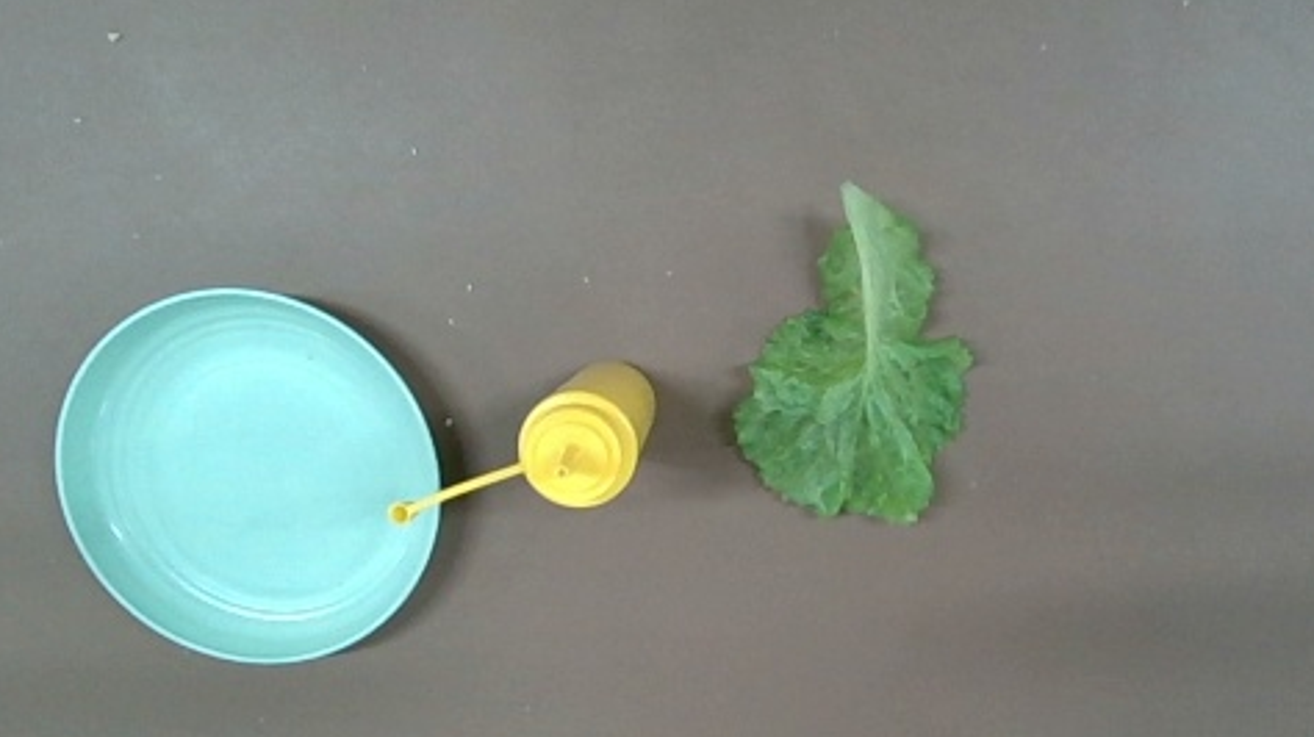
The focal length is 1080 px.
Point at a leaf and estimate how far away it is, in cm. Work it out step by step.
Pixel: (849, 408)
Edges: (801, 507), (927, 266)
Size in pixels = √((927 - 801)² + (507 - 266)²) = 272 px
True size ≈ 14.0 cm
Distance from the camera = focal length · true size / size in pixels = 1080 · 14.0 / 272 = 55.6 cm
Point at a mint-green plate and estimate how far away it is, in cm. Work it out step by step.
Pixel: (239, 444)
Edges: (56, 475), (436, 475)
Size in pixels = 436 - 56 = 380 px
True size ≈ 19.6 cm
Distance from the camera = focal length · true size / size in pixels = 1080 · 19.6 / 380 = 55.7 cm
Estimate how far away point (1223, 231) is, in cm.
54.9
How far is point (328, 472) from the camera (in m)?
0.569
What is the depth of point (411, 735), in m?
0.607
